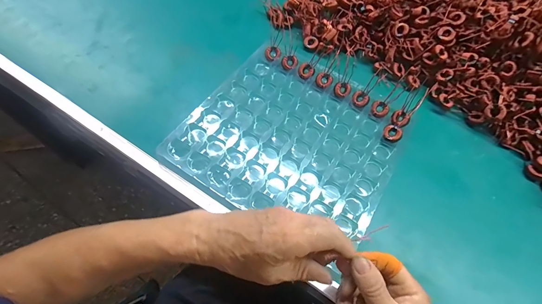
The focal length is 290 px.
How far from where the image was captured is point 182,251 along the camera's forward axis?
26.6 cm

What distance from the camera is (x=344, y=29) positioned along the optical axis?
20.96 inches

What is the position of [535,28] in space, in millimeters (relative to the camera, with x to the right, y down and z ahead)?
(406, -190, 452)

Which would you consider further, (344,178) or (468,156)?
(468,156)

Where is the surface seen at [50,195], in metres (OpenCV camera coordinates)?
(-0.837, 0.166, 1.117)

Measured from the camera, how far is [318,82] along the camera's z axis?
48.8cm

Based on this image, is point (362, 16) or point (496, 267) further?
point (362, 16)

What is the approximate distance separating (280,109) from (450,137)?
0.907 ft

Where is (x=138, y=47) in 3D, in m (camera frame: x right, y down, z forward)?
(-0.231, -0.182, 0.511)

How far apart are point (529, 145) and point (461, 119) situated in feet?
0.322

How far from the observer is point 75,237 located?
0.929 ft

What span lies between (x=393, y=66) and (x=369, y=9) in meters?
0.114

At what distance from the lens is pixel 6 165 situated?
1.046 m

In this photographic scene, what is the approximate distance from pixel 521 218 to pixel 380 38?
35.1 cm

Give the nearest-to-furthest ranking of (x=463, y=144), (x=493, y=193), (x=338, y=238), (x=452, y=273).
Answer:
(x=338, y=238) → (x=452, y=273) → (x=493, y=193) → (x=463, y=144)

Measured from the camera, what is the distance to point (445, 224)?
0.397 m

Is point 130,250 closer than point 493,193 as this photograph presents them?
Yes

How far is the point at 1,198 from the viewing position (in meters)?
1.043

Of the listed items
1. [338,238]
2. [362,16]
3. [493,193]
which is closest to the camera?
[338,238]

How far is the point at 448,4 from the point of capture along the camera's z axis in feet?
1.586

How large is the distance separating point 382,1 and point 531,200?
1.270ft

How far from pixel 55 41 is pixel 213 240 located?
0.463 meters

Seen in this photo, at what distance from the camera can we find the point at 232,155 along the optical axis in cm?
41.9
